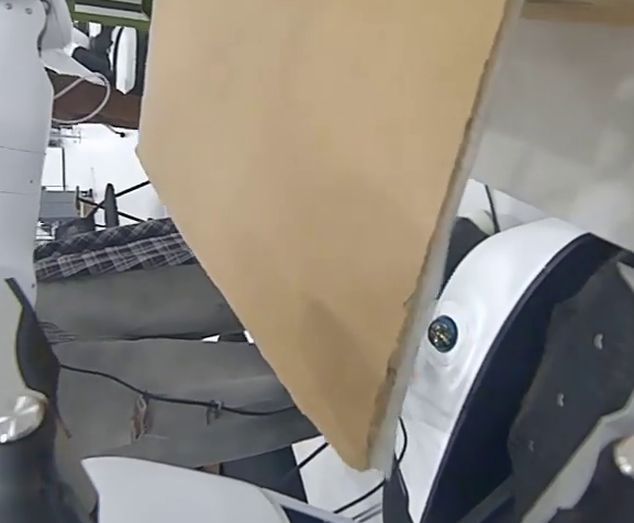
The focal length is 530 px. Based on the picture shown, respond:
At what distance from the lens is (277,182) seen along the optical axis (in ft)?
0.562

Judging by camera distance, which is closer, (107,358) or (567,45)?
(567,45)

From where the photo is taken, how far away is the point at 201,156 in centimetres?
23.5

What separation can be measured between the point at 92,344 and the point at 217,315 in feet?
0.669

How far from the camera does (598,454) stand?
76 millimetres

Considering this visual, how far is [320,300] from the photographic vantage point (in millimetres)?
149

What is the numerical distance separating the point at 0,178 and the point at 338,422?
0.546m

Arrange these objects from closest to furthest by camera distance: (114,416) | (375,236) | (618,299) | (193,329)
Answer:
(618,299), (375,236), (114,416), (193,329)

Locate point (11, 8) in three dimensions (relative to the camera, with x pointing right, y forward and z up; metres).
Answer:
(-0.318, 0.519, 0.259)

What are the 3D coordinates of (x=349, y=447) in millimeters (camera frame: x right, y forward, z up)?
(7, 137, -49)

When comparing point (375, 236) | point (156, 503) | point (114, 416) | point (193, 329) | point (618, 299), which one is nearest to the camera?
point (618, 299)

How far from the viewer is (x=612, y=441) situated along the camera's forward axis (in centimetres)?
7.5

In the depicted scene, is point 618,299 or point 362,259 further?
point 362,259

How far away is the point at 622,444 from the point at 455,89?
67 mm

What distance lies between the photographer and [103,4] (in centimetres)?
175.4

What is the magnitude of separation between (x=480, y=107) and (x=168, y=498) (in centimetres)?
35.0

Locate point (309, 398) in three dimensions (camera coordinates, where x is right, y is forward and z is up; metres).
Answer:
(-0.004, 0.155, -0.041)

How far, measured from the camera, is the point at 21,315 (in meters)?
0.101

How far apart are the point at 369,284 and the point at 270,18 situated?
3.96 inches

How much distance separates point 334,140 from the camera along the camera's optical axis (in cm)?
14.0

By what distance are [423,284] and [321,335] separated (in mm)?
44

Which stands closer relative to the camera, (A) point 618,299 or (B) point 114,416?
(A) point 618,299

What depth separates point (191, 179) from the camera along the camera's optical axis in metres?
0.249
